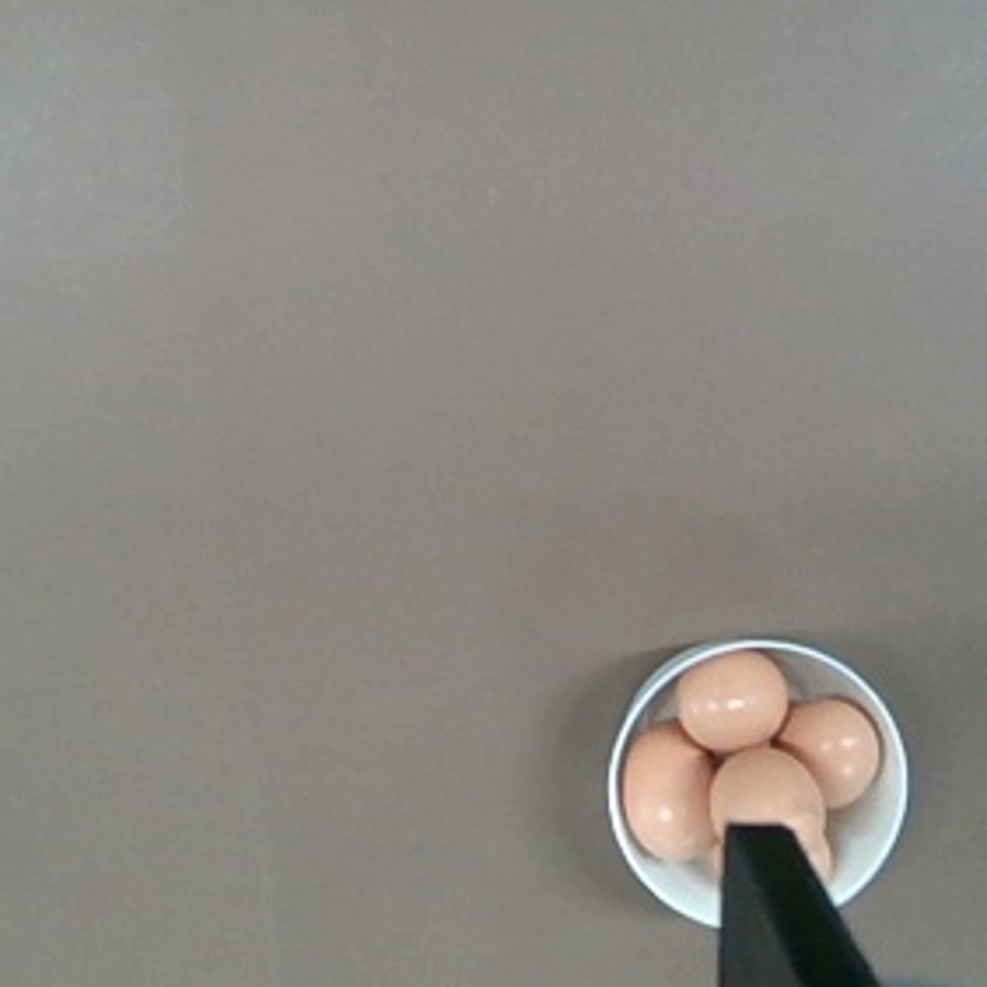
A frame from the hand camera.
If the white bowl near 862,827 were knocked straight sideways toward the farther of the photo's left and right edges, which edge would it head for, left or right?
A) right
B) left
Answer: B) left
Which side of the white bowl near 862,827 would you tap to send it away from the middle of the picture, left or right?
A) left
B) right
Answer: A) left
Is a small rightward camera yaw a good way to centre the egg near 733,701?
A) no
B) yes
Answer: B) yes
